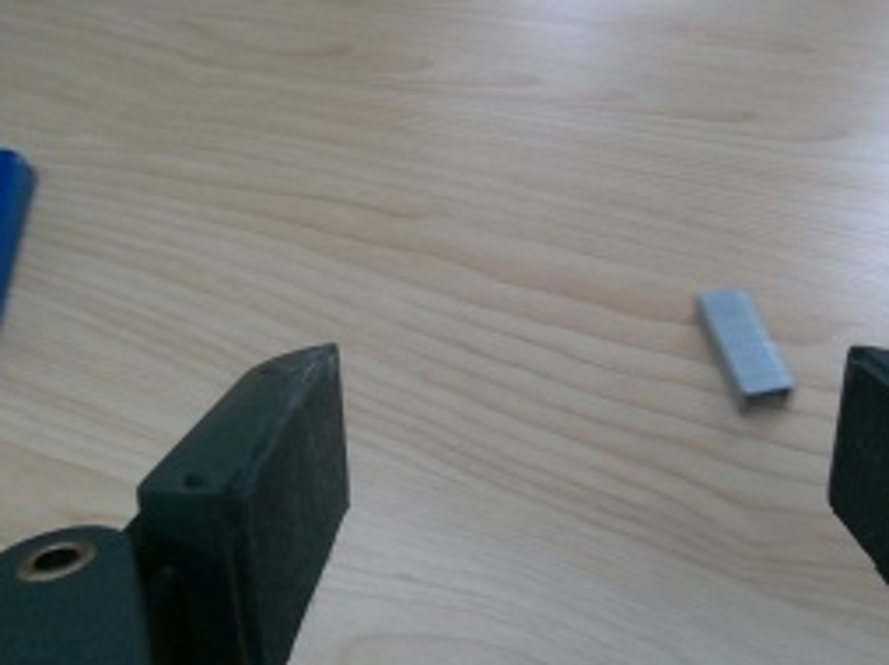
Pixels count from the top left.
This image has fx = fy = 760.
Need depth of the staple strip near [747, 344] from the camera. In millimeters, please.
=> About 190 millimeters
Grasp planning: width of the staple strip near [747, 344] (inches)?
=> About 0.6 inches
